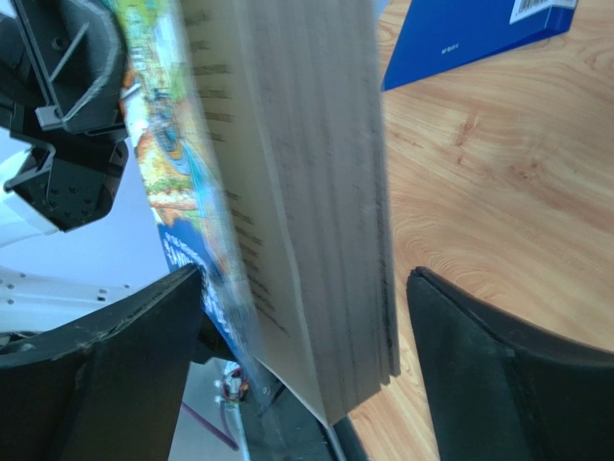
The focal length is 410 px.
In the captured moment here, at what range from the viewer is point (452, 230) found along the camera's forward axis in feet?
1.24

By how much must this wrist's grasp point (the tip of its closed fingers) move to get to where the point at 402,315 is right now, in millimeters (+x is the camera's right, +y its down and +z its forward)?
(92, 64, 240)

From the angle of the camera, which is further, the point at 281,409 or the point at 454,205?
the point at 281,409

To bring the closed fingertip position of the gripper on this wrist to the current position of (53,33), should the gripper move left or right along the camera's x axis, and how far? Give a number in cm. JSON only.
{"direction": "left", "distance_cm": 12.0}

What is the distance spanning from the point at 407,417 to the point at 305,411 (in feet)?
0.47

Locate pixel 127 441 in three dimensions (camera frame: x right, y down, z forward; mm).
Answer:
(-40, 47, 90)

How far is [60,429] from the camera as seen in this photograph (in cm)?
6.6

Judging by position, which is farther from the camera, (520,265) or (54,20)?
(520,265)

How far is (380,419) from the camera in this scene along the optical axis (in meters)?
0.36

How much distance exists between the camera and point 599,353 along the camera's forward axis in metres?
0.07

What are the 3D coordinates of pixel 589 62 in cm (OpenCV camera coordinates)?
(22.6, -13.4, 32.7)

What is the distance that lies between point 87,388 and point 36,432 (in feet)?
0.04

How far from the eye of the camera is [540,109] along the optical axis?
0.35 metres

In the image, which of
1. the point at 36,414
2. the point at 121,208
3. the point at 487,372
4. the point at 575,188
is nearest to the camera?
the point at 36,414

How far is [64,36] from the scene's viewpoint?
0.646 ft

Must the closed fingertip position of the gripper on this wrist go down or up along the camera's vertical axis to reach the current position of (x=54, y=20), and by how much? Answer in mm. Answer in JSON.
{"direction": "up", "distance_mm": 117}

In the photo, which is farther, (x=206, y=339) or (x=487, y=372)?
(x=206, y=339)

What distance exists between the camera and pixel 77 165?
295 mm

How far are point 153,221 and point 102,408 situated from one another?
2.442 feet

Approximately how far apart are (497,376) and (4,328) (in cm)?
50.4

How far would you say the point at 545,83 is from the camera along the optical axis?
354mm

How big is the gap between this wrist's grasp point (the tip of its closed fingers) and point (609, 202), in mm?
245

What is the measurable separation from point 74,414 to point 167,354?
0.04m

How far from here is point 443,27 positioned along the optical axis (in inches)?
19.26

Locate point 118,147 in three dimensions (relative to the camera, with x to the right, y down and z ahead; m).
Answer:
(-0.150, -0.066, 0.325)

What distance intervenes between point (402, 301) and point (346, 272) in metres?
0.29

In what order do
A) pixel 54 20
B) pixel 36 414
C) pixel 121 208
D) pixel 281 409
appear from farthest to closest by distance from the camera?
pixel 121 208, pixel 281 409, pixel 54 20, pixel 36 414
